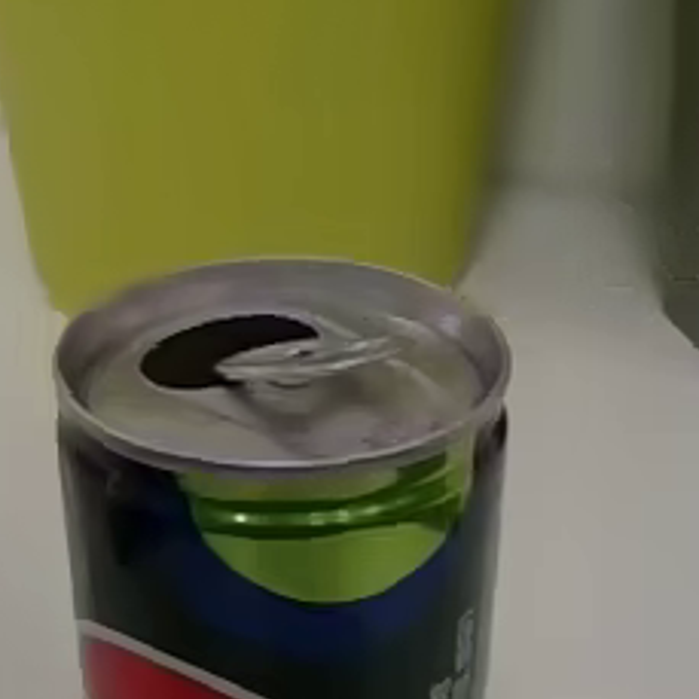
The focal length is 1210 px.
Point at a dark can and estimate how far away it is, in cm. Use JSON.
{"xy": [282, 697], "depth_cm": 12.7}
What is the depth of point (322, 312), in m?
0.15
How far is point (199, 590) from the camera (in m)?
0.12
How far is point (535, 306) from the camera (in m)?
0.40
